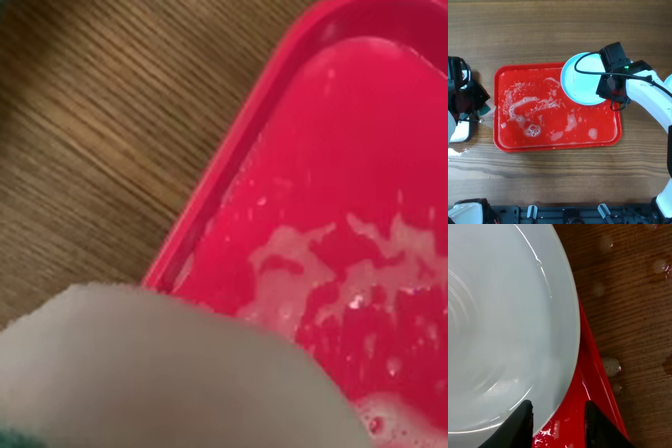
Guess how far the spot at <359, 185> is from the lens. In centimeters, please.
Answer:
24.5 centimeters
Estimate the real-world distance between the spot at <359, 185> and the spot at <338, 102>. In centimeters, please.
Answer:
2.8 centimeters
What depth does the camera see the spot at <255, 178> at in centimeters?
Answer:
23.2 centimeters
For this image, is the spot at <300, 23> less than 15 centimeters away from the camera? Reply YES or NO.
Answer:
NO
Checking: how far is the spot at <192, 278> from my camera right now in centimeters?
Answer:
22.5 centimeters
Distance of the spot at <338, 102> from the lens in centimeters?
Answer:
24.1 centimeters
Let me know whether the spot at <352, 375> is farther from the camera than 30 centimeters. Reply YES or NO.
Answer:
NO
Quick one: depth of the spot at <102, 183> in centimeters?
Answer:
21.7 centimeters
